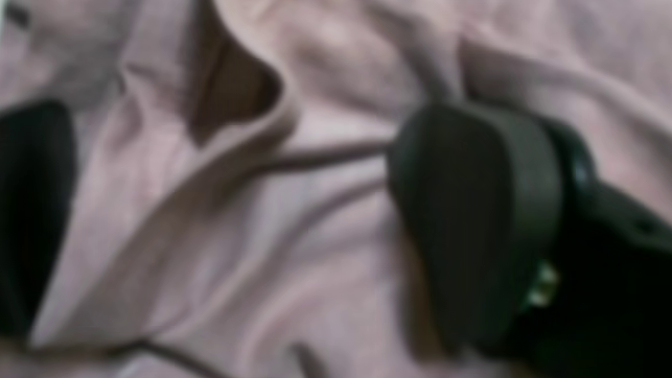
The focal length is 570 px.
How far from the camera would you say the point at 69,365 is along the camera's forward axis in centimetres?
9.9

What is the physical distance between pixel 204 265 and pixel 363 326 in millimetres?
32

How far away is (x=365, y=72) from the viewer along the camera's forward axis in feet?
0.364

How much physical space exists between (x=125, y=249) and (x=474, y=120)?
61mm

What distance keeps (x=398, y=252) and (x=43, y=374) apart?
0.228 ft

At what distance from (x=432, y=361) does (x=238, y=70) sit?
65mm

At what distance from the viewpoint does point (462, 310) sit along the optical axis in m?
0.089

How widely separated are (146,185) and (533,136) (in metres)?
0.064

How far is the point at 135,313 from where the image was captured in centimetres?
10.0

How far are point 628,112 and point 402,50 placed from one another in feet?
0.149

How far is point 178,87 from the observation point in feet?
0.341

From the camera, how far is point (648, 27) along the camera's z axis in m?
0.121

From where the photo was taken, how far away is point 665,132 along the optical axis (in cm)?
12.0

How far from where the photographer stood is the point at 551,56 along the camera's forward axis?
117 millimetres

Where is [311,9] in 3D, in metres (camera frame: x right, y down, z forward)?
(-0.005, -0.035, 0.109)

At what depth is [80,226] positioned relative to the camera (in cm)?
9.7

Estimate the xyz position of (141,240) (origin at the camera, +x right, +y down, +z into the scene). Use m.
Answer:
(-0.035, 0.009, 0.097)

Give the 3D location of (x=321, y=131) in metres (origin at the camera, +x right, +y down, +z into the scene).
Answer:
(-0.003, -0.011, 0.108)
